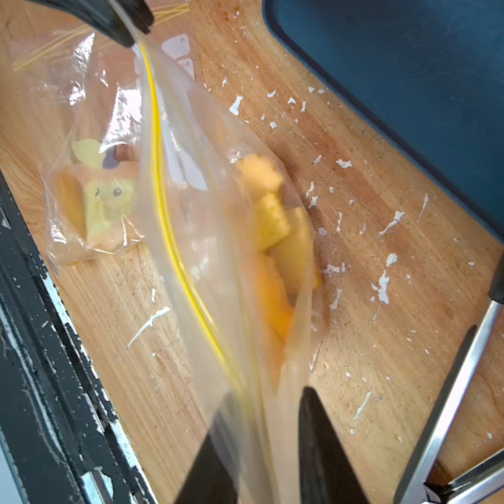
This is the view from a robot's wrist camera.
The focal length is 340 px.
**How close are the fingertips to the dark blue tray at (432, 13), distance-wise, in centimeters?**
26.3 cm away.

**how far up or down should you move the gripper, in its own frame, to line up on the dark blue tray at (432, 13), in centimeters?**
Go 9.8 cm up.

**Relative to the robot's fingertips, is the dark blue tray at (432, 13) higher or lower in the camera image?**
In the camera image, the dark blue tray at (432, 13) appears higher than the robot's fingertips.

